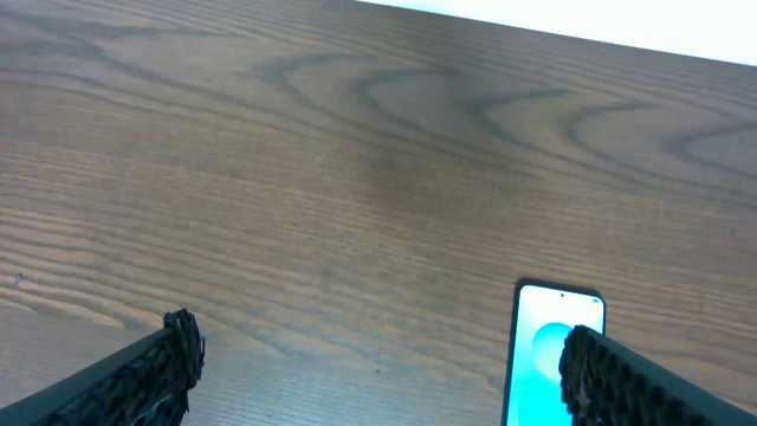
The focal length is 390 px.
For the fingers to line up with the phone located at x=556, y=307, the hand should shift 147 mm to the right.
Measured along the approach axis, the fingertips are short of the phone located at x=556, y=307 by 183 mm.
